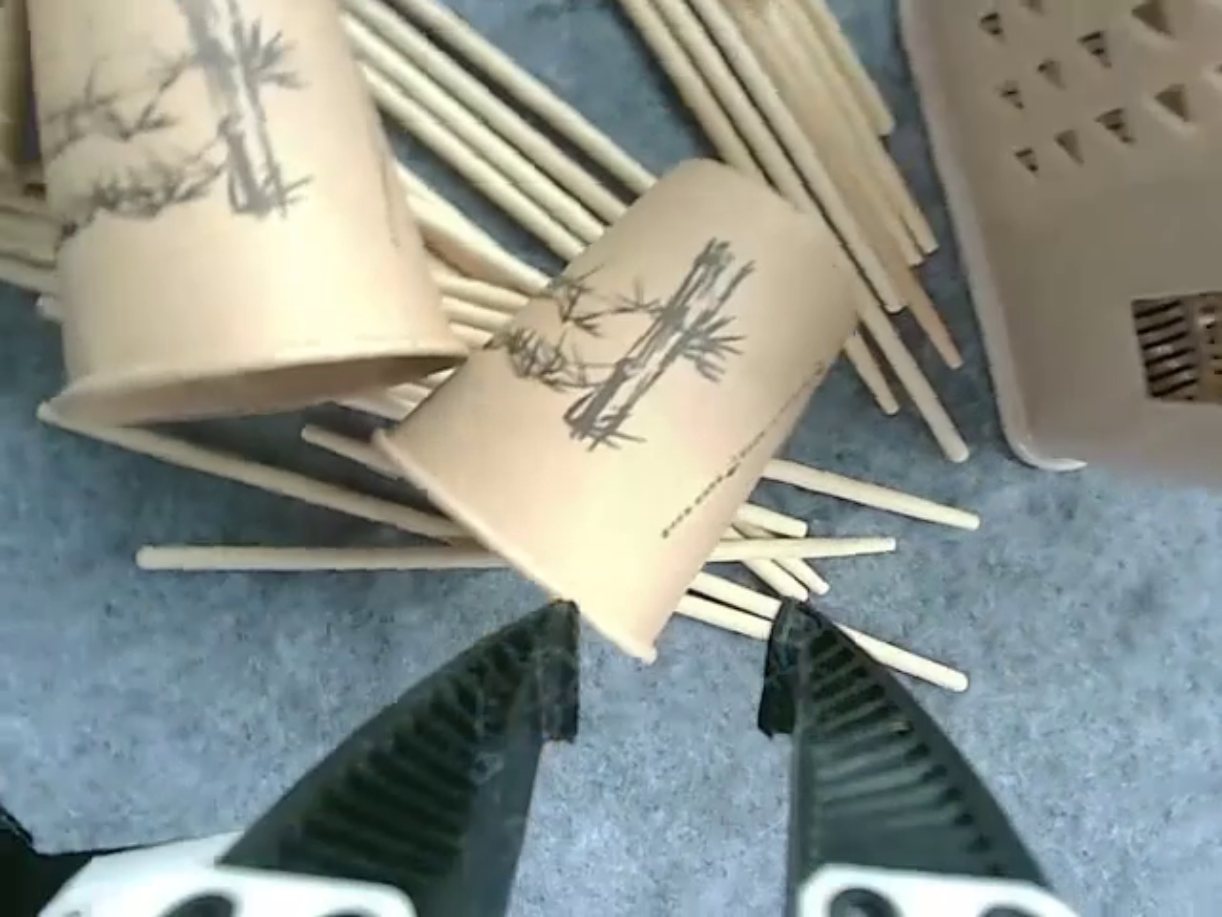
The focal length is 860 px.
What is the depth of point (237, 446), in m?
0.215
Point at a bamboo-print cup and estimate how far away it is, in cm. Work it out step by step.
Location: (640, 409)
Endpoints: (506, 558), (778, 200)
Span in the image = √((778 - 506)² + (558 - 200)²) = 450 px
Actual span ≈ 8.6 cm
Distance = focal length × actual span / span in the image = 860 × 8.6 / 450 = 16.4 cm
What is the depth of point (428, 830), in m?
0.086
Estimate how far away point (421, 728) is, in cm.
9.9
